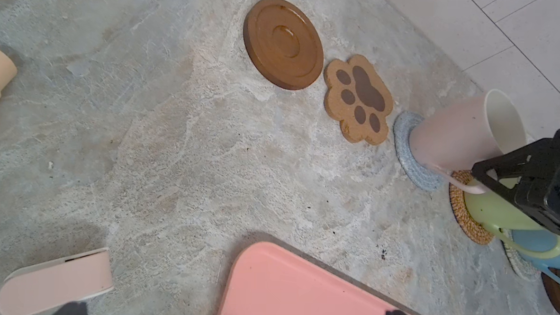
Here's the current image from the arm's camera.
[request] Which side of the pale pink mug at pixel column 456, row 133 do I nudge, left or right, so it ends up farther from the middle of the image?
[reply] Left
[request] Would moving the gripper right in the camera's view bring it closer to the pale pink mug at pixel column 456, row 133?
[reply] Yes
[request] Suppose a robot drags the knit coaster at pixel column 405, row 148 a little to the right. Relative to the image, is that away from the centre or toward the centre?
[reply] Away from the centre
